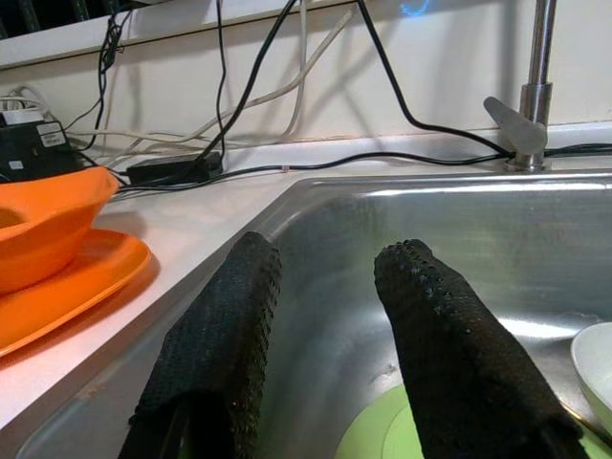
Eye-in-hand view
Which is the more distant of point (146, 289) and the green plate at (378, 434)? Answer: The green plate at (378, 434)
